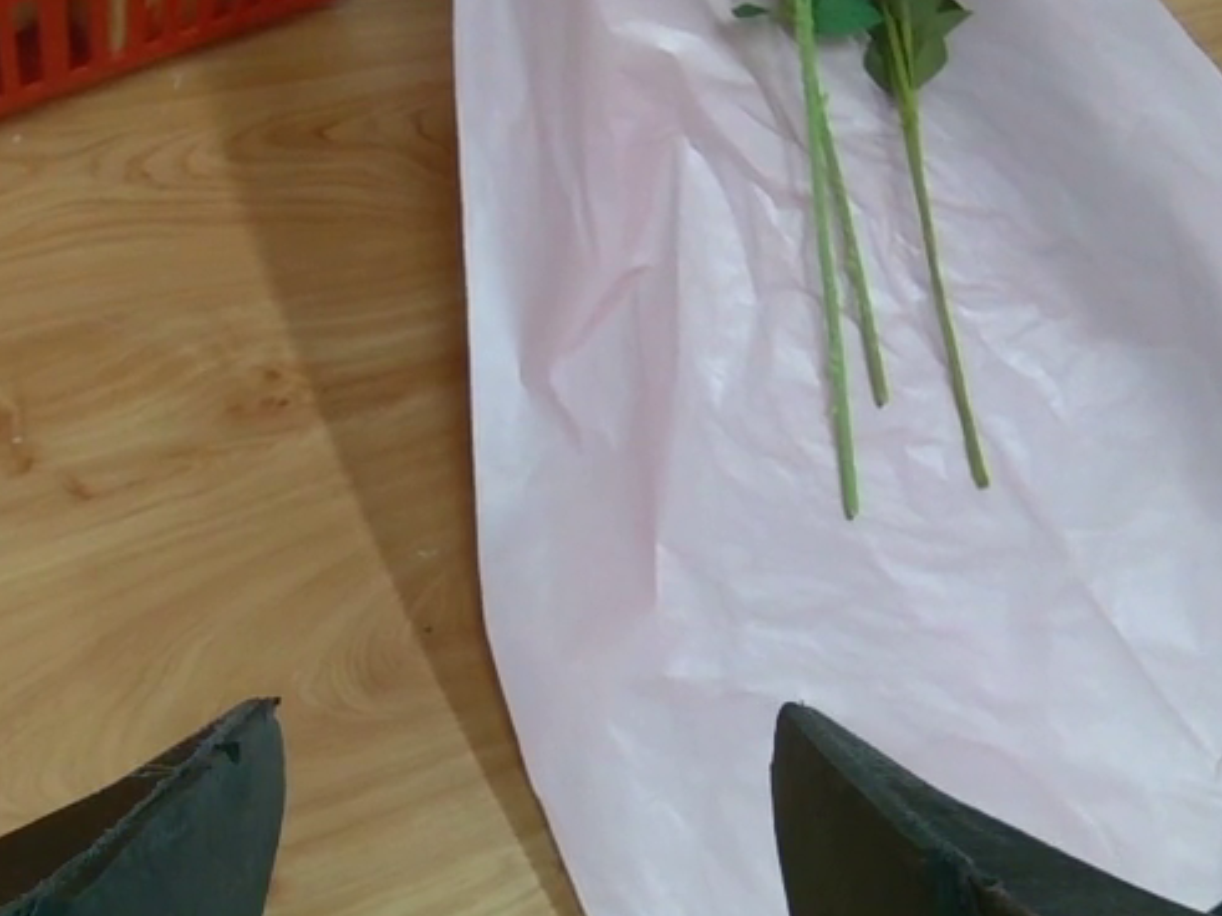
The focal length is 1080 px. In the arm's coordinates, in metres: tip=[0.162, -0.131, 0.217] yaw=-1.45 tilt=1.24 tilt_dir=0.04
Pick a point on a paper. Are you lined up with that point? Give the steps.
Paper: at (1133, 640)
Spot straight below the gripper: (364, 863)
Gap right in the picture ≈ 0.314 m
Gap up in the picture ≈ 0.101 m
Picture right, in the arm's axes = (cos(yaw), sin(yaw)) = (cos(-1.45), sin(-1.45)) = (0.121, -0.993)
Picture up, in the arm's axes = (-sin(yaw), cos(yaw)) = (0.993, 0.121)
Move = gap right * picture right + gap up * picture up = 0.314 * (0.121, -0.993) + 0.101 * (0.993, 0.121) = (0.138, -0.300) m
Goal = tip + move = (0.162, -0.131) + (0.138, -0.300) = (0.300, -0.431) m
Distance to move = sqrt(0.138^2 + (-0.300)^2) = 0.330 m
Lined up (within 0.02 m)? 0.330 >= 0.02, so no
